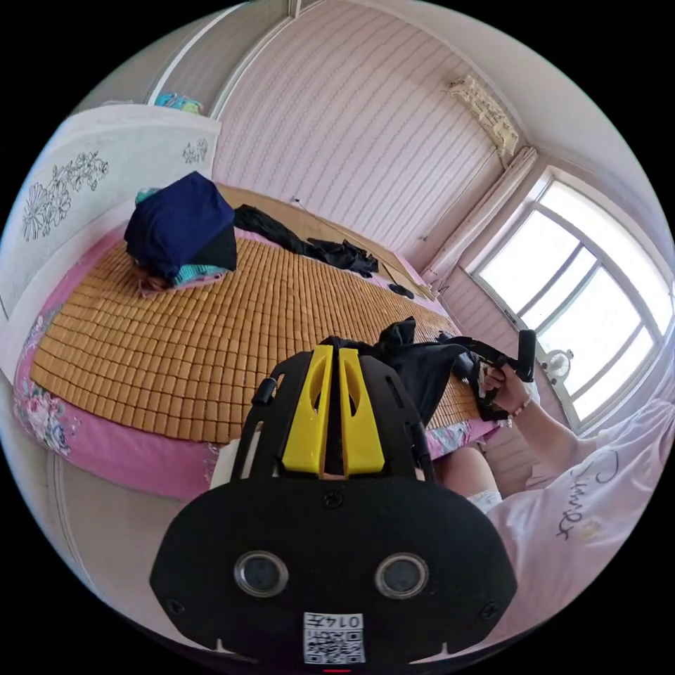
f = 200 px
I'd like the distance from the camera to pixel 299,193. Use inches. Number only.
59.3
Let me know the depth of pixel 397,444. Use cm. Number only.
6.6
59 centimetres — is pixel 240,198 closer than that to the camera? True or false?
false
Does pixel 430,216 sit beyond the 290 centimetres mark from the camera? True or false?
false
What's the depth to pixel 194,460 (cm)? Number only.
26.5
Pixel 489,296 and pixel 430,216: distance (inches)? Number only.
44.9
